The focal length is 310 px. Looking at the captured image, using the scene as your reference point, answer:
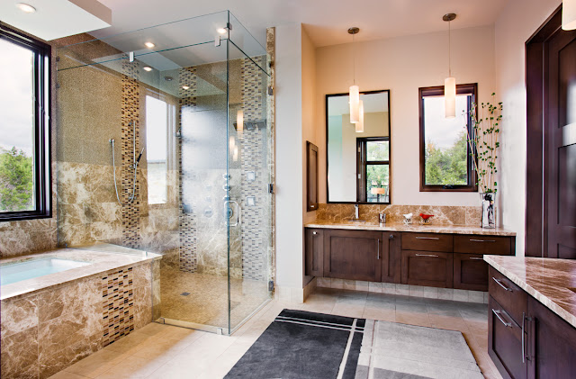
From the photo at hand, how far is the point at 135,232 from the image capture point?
2.85 metres

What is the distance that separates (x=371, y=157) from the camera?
3703mm

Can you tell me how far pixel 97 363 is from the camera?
2.14 m

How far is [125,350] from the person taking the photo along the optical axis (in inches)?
90.7

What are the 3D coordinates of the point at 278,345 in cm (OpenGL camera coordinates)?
(-7, -119, -238)

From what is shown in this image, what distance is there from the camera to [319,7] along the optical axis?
9.84ft

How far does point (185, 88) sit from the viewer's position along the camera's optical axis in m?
2.76

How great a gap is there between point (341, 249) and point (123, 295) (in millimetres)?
2068

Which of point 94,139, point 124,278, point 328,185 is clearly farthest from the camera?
point 328,185

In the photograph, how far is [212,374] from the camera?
200 cm

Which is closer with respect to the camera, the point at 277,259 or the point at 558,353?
the point at 558,353

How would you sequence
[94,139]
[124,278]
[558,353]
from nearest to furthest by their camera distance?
[558,353] → [124,278] → [94,139]

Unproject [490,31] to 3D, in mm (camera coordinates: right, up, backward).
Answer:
(2176, 1696, -3352)

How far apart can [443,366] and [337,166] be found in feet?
7.59

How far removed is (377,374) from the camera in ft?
6.59

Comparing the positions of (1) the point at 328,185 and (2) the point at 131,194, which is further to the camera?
(1) the point at 328,185

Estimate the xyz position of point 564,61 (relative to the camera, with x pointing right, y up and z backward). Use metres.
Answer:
(2.00, 0.92, -2.25)

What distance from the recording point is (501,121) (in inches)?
126

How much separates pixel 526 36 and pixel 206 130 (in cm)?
279

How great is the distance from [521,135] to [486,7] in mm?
1325

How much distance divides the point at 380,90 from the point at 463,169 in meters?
1.30

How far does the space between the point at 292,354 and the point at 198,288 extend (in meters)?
1.04

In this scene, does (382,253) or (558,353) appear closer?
(558,353)
